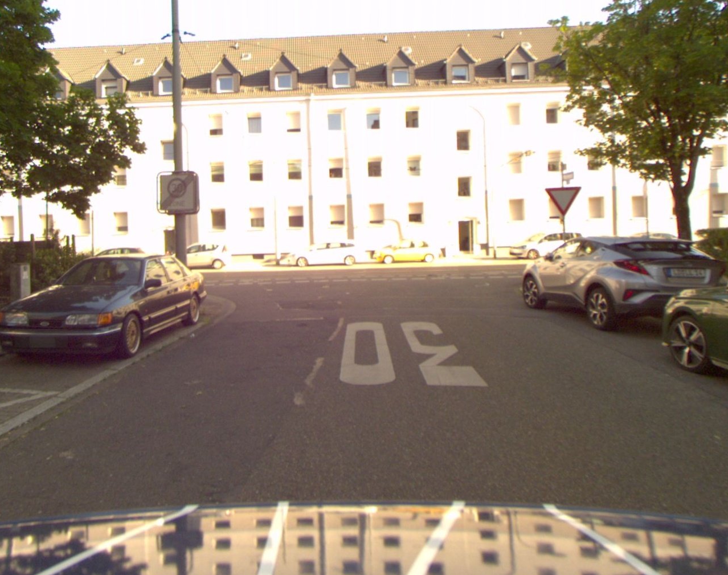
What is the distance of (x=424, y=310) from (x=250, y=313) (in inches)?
154

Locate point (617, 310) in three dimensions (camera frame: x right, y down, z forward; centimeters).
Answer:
(370, 30, 857)

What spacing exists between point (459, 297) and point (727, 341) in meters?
8.82

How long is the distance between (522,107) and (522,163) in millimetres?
3583

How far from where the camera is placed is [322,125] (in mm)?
32740

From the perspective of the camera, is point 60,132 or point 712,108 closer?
point 60,132

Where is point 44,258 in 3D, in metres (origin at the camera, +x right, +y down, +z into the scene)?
(-7.23, -0.63, 10.67)

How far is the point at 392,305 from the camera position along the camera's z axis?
12818mm

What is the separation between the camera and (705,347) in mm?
6187

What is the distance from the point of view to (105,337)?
6.32 meters

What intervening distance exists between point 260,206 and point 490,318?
24.4 metres

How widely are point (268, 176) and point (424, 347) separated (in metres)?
26.9

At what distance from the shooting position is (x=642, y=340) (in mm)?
9127

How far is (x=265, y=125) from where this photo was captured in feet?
106

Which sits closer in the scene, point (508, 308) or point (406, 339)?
point (406, 339)

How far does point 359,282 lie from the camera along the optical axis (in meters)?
19.0

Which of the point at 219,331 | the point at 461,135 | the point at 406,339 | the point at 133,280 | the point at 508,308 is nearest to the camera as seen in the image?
the point at 133,280

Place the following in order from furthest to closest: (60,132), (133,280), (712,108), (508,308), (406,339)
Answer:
(712,108), (508,308), (60,132), (406,339), (133,280)

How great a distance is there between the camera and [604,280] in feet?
29.5

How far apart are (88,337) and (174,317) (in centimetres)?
216

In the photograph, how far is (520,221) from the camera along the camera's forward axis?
35053 millimetres

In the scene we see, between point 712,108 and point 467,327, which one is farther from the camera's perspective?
point 712,108

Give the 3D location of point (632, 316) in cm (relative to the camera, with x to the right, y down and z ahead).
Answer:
(384, 38, 844)
